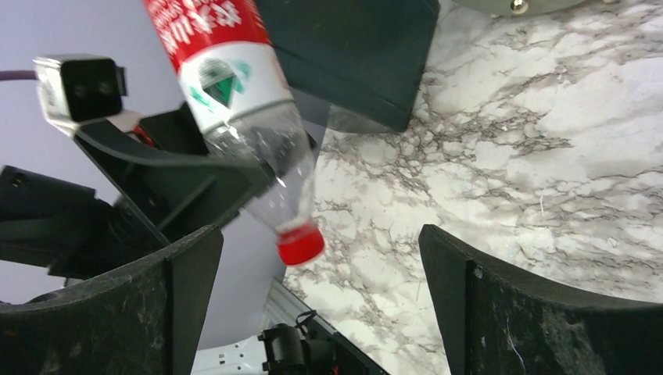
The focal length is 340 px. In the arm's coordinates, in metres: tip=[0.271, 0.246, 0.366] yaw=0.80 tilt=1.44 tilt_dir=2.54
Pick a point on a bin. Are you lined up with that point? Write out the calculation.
Bin: at (352, 55)
Spot straight below the gripper: (598, 302)
Error right in the image ≈ -0.149 m
Error up in the image ≈ 0.361 m
Image right, in the arm's axes = (cos(yaw), sin(yaw)) = (cos(0.80), sin(0.80)) = (0.697, 0.717)
Image up, in the arm's axes = (-sin(yaw), cos(yaw)) = (-0.717, 0.697)
Move = error right · image right + error up · image up = -0.149 · (0.697, 0.717) + 0.361 · (-0.717, 0.697) = (-0.363, 0.145) m
Goal = tip + move = (0.271, 0.246) + (-0.363, 0.145) = (-0.092, 0.391) m
Distance to move = √((-0.363)² + 0.145²) = 0.391 m
Lined up (within 0.02 m)? 0.391 ≥ 0.02, so no
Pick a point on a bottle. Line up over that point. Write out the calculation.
Bottle: at (227, 70)
Spot straight below the gripper: (598, 302)
Error right in the image ≈ -0.027 m
Error up in the image ≈ 0.092 m
Image right, in the arm's axes = (cos(yaw), sin(yaw)) = (cos(0.80), sin(0.80)) = (0.697, 0.717)
Image up, in the arm's axes = (-sin(yaw), cos(yaw)) = (-0.717, 0.697)
Move = error right · image right + error up · image up = -0.027 · (0.697, 0.717) + 0.092 · (-0.717, 0.697) = (-0.085, 0.045) m
Goal = tip + move = (0.271, 0.246) + (-0.085, 0.045) = (0.186, 0.291) m
Distance to move = √((-0.085)² + 0.045²) = 0.096 m
Lined up already (within 0.02 m)? 0.096 ≥ 0.02, so no
